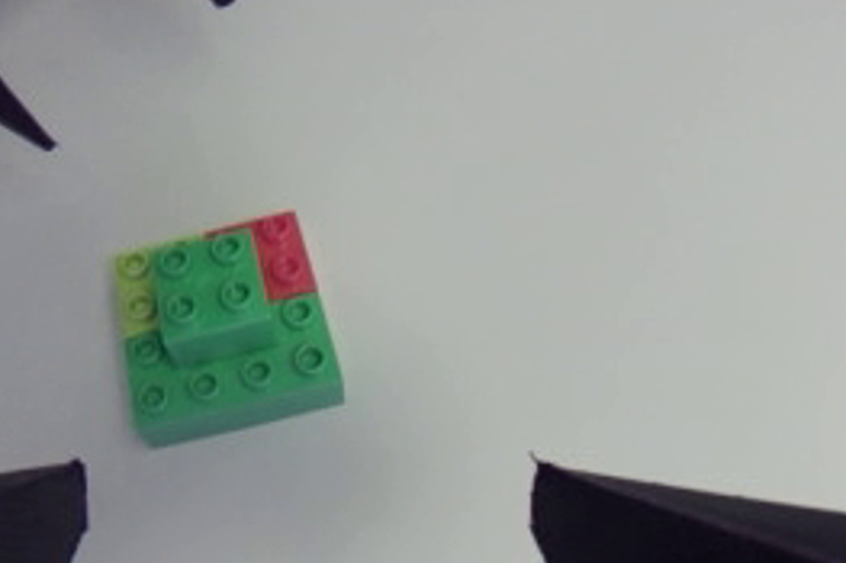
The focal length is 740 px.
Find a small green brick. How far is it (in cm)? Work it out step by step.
Pixel: (213, 316)
Edge pixels: (194, 241), (224, 356)
Size in pixels = √((224 − 194)² + (356 − 241)²) = 119 px
Physical size ≈ 3.5 cm
Depth = focal length × physical size ÷ size in pixels = 740 × 3.5 ÷ 119 = 21.8 cm
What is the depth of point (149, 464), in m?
0.222
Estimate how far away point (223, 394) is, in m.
0.211
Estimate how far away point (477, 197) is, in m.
0.263
